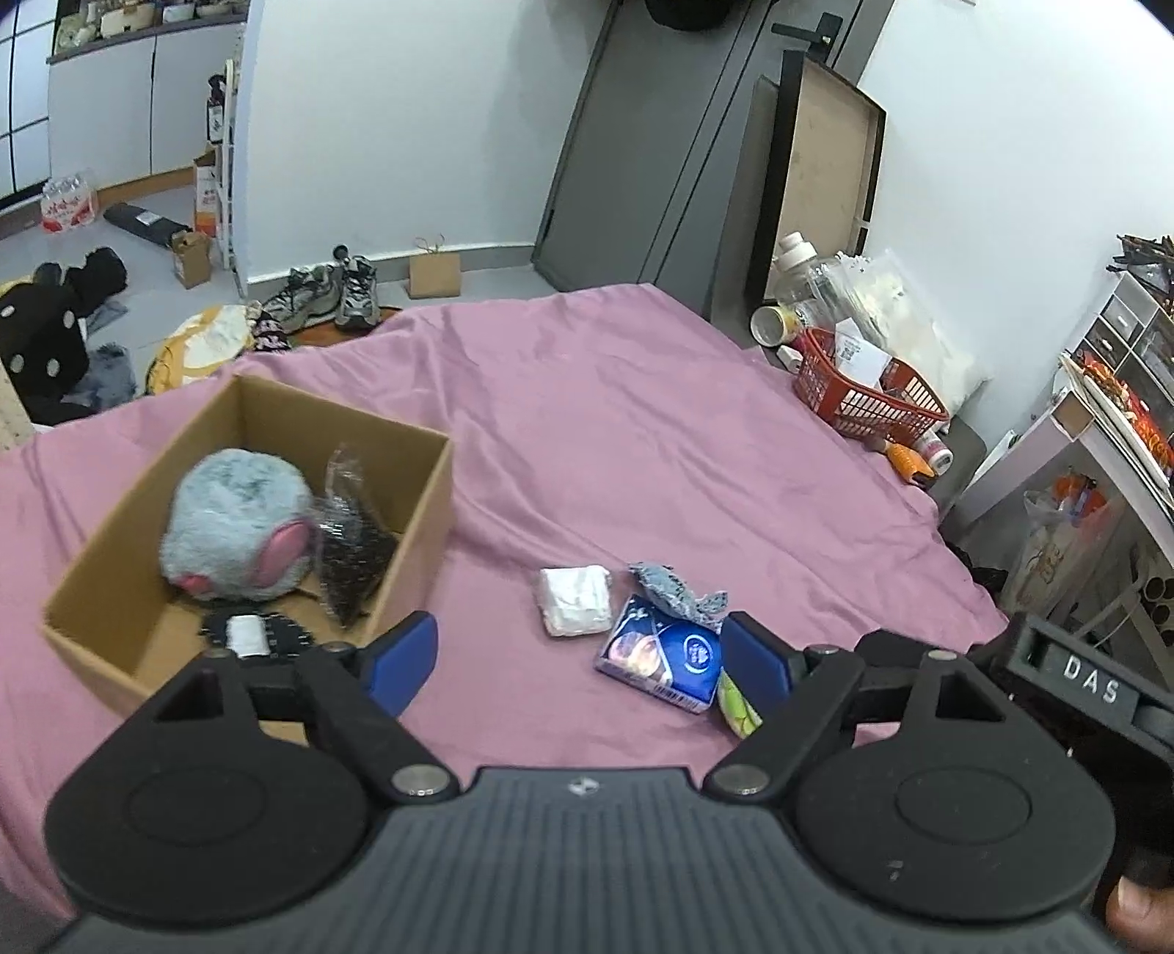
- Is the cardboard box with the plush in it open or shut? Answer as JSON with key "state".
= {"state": "open"}
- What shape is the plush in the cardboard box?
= It is roughly round, like a ball.
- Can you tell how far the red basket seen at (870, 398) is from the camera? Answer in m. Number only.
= 0.560
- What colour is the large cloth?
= Pinkish purple
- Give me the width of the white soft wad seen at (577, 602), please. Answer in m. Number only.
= 0.044
